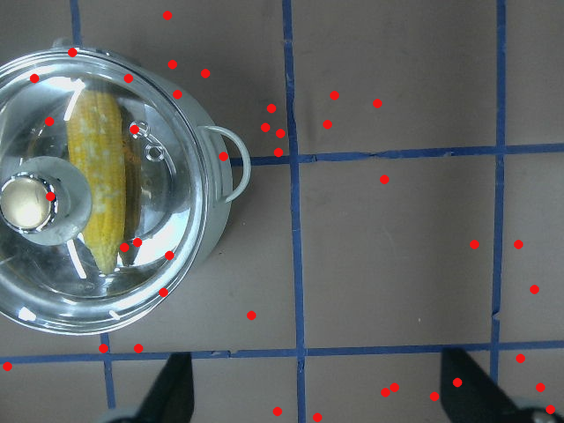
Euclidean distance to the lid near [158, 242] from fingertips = 0.32 m.
